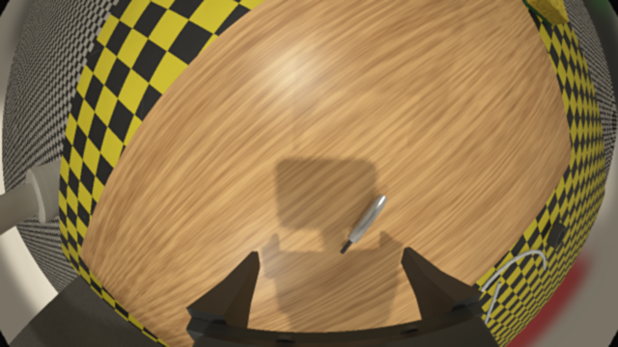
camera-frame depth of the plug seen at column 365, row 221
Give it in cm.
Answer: 14.4 cm
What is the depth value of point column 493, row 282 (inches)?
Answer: 7.3 in
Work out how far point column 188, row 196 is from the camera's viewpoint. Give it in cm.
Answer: 14.7 cm
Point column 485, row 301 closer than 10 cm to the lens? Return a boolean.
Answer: False
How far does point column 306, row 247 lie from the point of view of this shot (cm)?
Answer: 15.8 cm
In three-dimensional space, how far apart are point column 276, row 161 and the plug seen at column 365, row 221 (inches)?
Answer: 2.9 in
